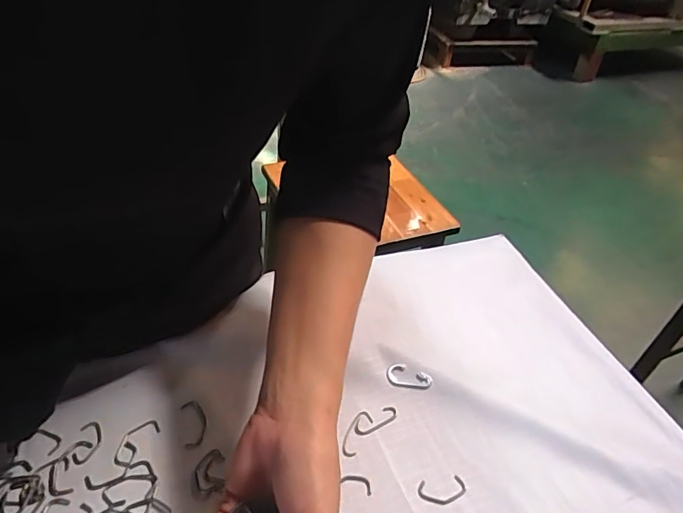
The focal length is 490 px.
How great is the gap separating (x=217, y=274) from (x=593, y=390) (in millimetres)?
342

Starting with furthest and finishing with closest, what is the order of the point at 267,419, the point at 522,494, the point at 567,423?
the point at 567,423 → the point at 522,494 → the point at 267,419

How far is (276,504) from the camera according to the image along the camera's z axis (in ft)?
0.865

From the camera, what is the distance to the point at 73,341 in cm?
33.8

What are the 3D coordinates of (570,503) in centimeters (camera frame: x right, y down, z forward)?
(16.4, 17.7, 35.0)

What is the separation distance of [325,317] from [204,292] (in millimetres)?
148

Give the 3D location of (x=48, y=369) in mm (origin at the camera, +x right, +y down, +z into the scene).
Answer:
(-196, 75, 327)

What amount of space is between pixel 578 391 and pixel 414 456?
0.167 m

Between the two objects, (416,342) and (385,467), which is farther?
(416,342)

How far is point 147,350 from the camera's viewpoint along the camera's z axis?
411 mm

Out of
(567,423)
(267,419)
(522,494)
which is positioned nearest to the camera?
(267,419)

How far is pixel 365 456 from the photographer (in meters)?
0.364

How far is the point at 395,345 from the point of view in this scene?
1.425ft

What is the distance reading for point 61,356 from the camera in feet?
1.091

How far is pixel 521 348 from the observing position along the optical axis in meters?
0.460

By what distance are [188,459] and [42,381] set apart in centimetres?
11.2

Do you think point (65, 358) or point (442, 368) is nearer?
point (65, 358)

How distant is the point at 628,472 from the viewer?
37.3cm

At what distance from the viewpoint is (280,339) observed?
0.312 m

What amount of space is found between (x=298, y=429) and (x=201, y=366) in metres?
0.164

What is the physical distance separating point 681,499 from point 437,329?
21.9 cm

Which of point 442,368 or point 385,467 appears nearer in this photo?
point 385,467

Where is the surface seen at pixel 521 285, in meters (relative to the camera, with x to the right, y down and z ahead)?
(0.195, 0.032, 0.531)
